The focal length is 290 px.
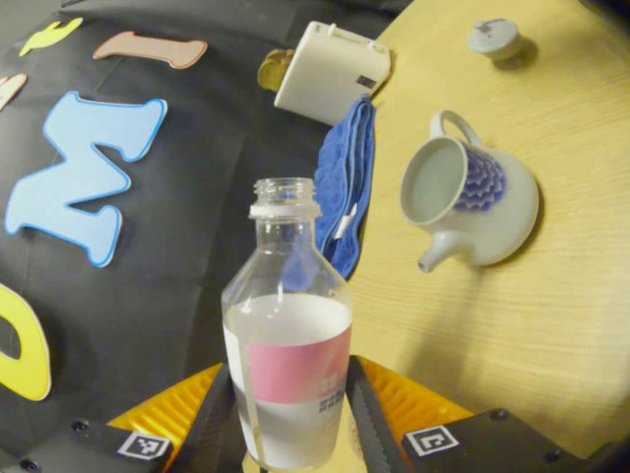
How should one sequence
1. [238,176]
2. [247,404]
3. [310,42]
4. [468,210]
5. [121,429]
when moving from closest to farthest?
1. [121,429]
2. [247,404]
3. [468,210]
4. [310,42]
5. [238,176]

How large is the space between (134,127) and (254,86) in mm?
289

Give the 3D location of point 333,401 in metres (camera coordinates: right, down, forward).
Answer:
(0.011, 0.084, 0.110)

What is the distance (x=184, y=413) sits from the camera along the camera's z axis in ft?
0.255

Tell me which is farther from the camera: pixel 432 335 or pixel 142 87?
pixel 142 87

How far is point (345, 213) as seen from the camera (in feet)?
1.271

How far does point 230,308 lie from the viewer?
10.6 centimetres

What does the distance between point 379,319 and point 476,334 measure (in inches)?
4.86

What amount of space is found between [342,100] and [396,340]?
1.508 ft

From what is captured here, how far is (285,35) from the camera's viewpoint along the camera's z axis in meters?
0.635

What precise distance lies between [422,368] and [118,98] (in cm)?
74.5

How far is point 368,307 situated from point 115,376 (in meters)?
0.487

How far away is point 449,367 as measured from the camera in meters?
0.164

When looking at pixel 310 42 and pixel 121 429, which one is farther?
pixel 310 42

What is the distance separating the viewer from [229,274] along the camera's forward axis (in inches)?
19.10

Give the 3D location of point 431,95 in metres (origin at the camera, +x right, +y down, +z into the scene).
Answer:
(0.153, -0.202, 0.302)

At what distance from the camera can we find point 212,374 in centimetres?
11.5

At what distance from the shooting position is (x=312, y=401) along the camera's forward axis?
0.331 feet

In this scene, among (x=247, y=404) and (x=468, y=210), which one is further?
(x=468, y=210)

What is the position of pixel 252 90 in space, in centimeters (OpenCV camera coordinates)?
(-13.2, -37.8, 56.2)

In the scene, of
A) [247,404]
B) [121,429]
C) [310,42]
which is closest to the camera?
[121,429]

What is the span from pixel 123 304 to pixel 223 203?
28.3cm

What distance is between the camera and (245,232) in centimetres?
50.6
